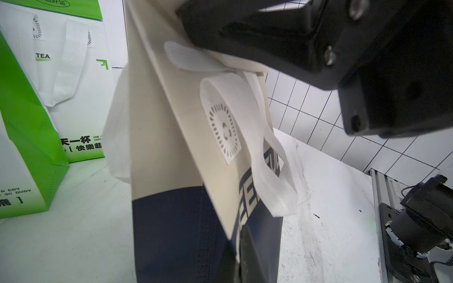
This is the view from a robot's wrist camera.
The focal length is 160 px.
### how far left right up down to get on the bag seen at [57, 43]
10.4 inches to the left, then 4.1 inches up

### Does the TCP fall short of the bag seen at [57, 43] after 20 inches along its heading?
no

